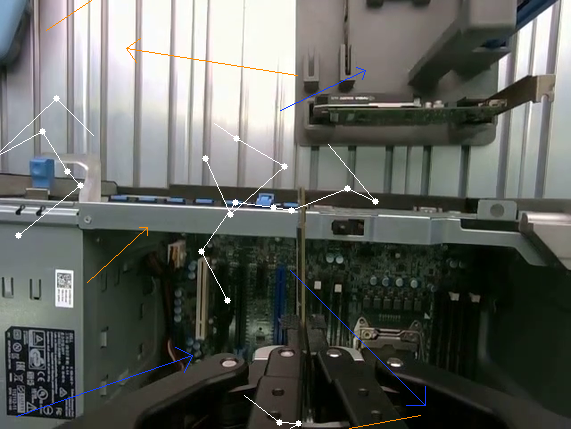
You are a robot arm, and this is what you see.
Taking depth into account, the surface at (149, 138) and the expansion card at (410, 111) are 27 cm apart.
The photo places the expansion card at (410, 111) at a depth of 29 cm.
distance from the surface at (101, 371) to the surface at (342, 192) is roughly 27 cm
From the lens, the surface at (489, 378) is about 34 cm away.
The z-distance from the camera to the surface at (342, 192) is 37 cm.
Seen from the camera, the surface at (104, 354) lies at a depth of 26 cm.
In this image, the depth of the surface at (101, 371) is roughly 26 cm.
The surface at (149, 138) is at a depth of 39 cm.
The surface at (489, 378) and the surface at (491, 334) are 4 cm apart.
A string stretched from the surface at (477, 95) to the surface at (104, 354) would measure 41 cm.
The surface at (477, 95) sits 35 cm from the camera.
